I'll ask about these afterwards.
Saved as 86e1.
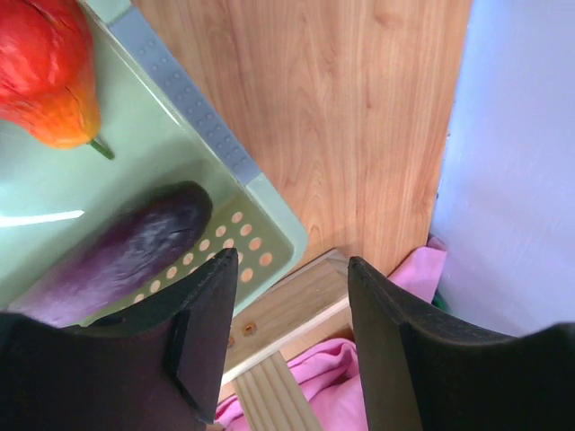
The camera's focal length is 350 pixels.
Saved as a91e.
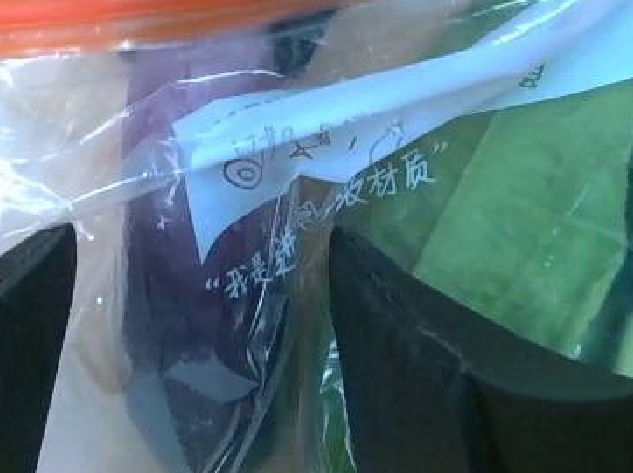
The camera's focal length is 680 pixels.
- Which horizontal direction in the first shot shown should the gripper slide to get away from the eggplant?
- Right
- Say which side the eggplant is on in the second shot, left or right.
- Left
